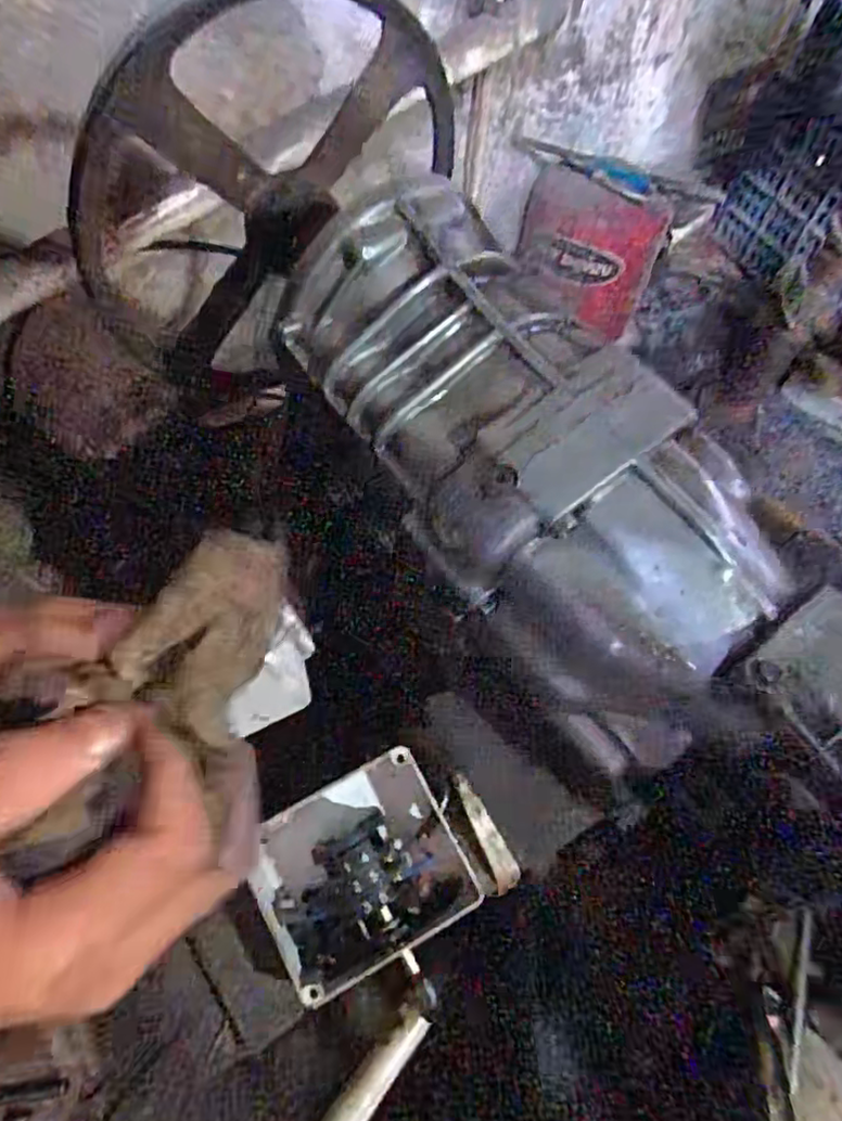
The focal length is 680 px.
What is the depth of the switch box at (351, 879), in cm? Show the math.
Edges: (265, 927), (447, 824)
Real size ≈ 13.9 cm
Size in the image = √((447 - 265)² + (927 - 824)²) = 209 px
Distance from the camera = focal length · real size / size in the image = 680 · 13.9 / 209 = 45.2 cm
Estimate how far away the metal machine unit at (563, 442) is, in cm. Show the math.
Edges: (361, 195), (733, 740)
Real size ≈ 42.9 cm
Size in the image = √((733 - 361)² + (740 - 195)²) = 660 px
Distance from the camera = focal length · real size / size in the image = 680 · 42.9 / 660 = 44.2 cm
